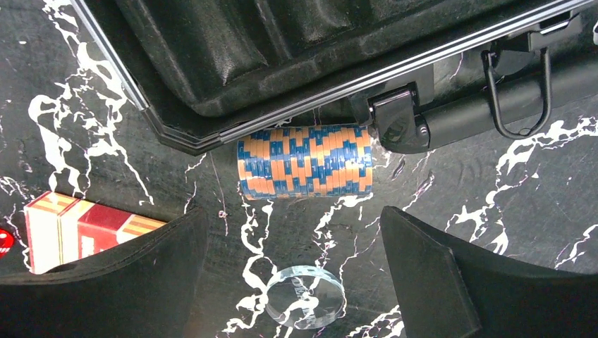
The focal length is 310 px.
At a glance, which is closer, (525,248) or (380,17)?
(380,17)

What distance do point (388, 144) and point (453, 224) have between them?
3.77 inches

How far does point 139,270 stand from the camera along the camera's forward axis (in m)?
0.083

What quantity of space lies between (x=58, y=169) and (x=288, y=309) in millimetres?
194

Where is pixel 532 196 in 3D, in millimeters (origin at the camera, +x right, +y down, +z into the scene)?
(155, 16, 201)

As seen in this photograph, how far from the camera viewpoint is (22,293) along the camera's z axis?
48 mm

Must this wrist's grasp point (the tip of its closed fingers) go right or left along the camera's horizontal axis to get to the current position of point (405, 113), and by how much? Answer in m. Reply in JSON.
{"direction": "right", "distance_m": 0.050}

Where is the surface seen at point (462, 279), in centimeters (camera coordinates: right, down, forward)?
(4.1, 2.7, 7.6)

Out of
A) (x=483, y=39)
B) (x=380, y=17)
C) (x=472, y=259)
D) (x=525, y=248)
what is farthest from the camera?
(x=525, y=248)

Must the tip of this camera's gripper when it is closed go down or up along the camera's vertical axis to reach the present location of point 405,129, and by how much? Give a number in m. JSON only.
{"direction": "up", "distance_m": 0.040}

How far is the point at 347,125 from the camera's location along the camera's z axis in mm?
160

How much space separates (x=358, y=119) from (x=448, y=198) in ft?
0.361

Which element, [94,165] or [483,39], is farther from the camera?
[94,165]

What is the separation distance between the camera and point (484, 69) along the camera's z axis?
5.60 inches

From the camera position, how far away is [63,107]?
0.181 meters

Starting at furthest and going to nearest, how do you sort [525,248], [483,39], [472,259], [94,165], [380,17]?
[525,248]
[94,165]
[380,17]
[483,39]
[472,259]

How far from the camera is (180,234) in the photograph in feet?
0.366

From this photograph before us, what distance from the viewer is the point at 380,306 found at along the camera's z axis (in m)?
0.253

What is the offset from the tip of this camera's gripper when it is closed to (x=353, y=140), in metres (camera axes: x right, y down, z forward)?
(0.029, -0.035, 0.002)

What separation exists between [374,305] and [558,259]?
0.141m

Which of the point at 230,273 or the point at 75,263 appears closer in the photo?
the point at 75,263

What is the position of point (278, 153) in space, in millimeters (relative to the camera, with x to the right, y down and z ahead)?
(-11, -9, 152)

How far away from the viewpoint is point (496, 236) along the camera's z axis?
0.711 feet

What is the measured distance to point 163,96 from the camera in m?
0.131

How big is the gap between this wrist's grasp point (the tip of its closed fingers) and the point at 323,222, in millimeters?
70

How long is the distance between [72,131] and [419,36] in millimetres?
202

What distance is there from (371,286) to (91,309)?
215 mm
